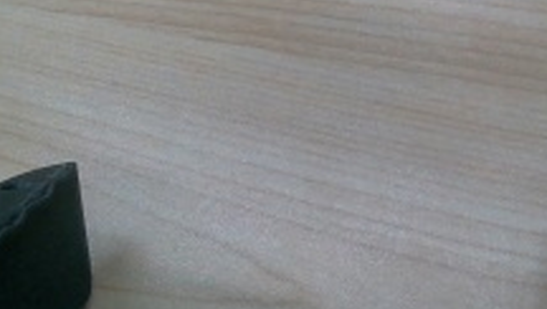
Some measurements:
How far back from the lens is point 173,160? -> 4.3 inches
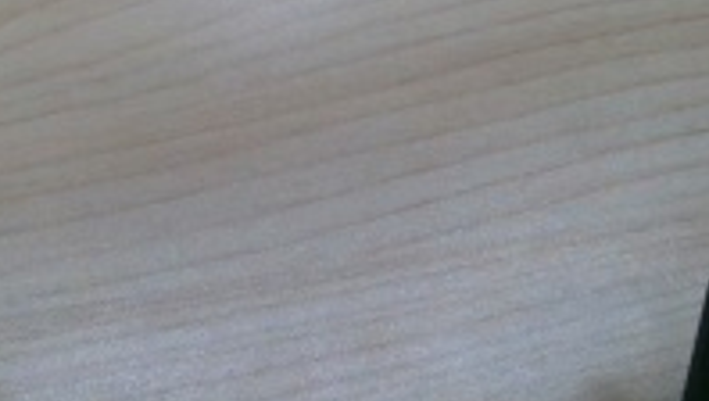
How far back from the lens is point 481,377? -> 4.1 inches
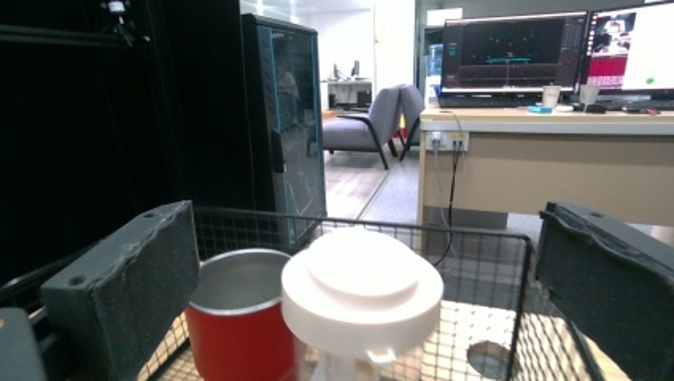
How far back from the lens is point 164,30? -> 49.4 inches
